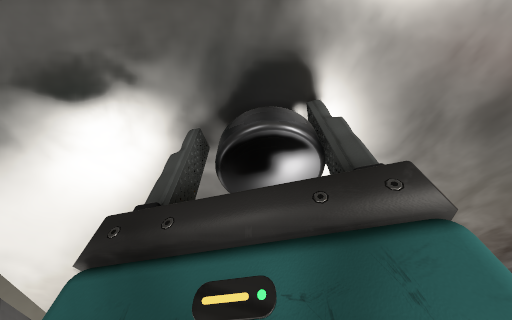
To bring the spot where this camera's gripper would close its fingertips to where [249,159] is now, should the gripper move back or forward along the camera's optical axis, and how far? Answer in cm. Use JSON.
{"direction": "back", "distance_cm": 4.4}

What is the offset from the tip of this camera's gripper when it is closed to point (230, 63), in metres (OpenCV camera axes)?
(-0.015, -0.034, -0.028)

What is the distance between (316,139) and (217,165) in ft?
0.180

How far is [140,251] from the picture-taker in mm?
60

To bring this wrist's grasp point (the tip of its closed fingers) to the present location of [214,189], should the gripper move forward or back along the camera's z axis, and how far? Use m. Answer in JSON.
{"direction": "forward", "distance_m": 0.044}

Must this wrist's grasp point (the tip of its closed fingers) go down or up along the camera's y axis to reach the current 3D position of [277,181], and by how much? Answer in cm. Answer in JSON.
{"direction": "down", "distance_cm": 3.8}

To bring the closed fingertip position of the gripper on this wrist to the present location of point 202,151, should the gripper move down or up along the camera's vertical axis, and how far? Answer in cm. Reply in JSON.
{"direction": "down", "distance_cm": 1.9}

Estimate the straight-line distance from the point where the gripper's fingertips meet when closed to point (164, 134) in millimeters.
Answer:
71

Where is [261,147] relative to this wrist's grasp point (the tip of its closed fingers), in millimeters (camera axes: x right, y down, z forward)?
(4, 19, -49)

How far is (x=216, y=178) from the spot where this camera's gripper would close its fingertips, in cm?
6.6

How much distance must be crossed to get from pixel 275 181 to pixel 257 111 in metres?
0.042

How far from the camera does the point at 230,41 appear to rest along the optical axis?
0.377 feet

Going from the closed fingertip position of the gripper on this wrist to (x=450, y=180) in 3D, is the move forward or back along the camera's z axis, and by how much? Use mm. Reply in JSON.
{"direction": "forward", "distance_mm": 41}

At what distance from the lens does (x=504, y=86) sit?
0.441 feet

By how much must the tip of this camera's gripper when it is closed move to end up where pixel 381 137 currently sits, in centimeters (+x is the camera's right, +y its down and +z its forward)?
(10.2, 0.7, 0.8)

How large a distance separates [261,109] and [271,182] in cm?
4.3

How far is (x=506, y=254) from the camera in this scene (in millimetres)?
295

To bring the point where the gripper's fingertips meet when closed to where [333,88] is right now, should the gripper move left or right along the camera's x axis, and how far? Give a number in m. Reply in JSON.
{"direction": "right", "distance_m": 0.053}

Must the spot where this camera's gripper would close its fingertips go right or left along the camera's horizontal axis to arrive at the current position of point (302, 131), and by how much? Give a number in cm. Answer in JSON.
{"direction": "right", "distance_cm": 2.4}

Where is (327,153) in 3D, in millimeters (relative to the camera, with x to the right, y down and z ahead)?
(37, -3, 103)
